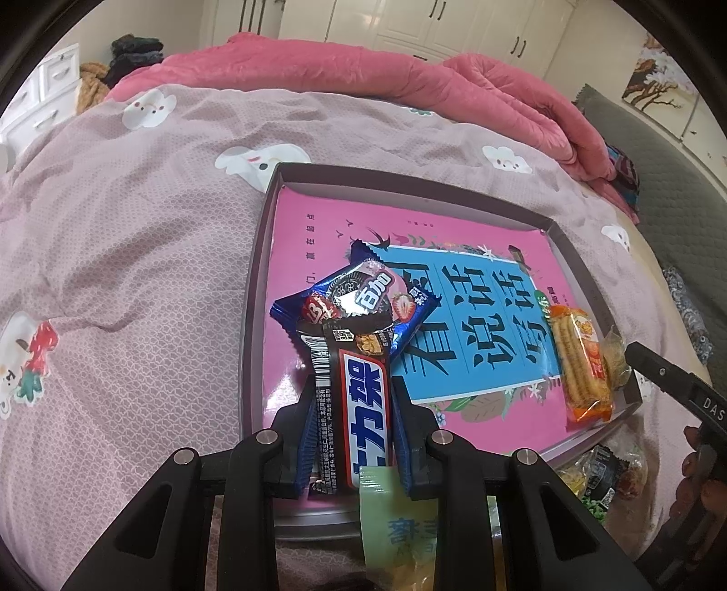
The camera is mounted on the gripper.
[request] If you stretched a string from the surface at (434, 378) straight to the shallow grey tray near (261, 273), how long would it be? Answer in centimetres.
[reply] 11.1 centimeters.
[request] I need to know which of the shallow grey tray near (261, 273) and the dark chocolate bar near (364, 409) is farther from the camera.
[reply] The shallow grey tray.
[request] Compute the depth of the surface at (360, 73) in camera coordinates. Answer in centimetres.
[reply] 42.6 centimeters.
